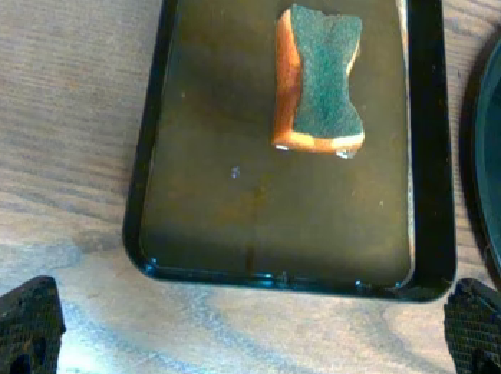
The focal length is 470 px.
Q1. Panning which way, right or left, would be a mistake if you want the small dark rectangular tray located at (158, 138) centred in the shot?
A) left B) right
A1. B

Q2. If you swept your gaze across the photo from one side edge to the other, which edge, left or right, should you start from to reach the small dark rectangular tray located at (158, 138) as late as possible?
A) left B) right
A2. B

